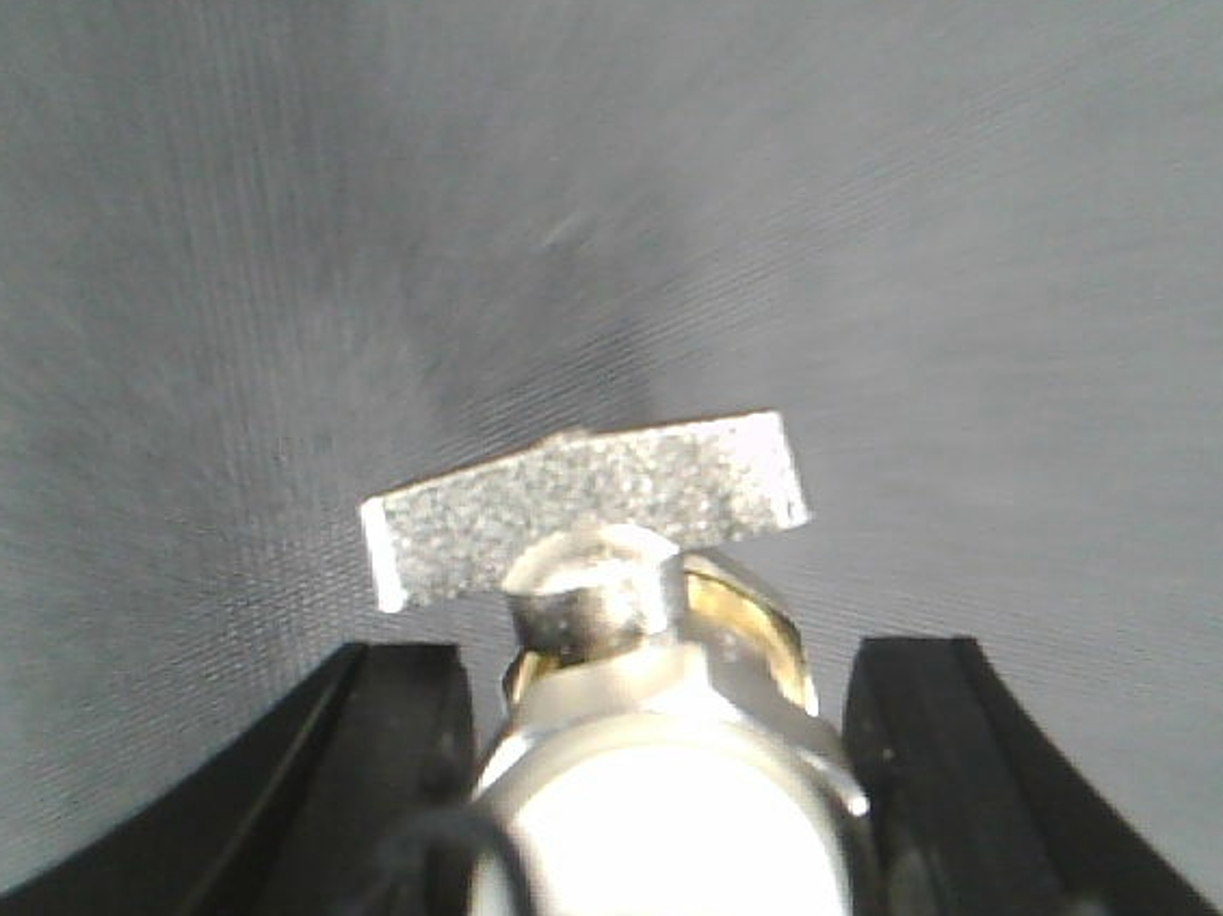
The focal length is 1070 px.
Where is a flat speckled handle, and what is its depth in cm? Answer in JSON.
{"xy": [592, 503], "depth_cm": 10.8}
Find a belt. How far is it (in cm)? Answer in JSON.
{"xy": [1014, 260], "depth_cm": 20.0}
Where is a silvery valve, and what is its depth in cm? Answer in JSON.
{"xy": [667, 804], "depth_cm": 8.7}
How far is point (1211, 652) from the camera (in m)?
0.208
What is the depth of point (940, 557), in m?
0.204
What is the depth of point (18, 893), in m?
0.076
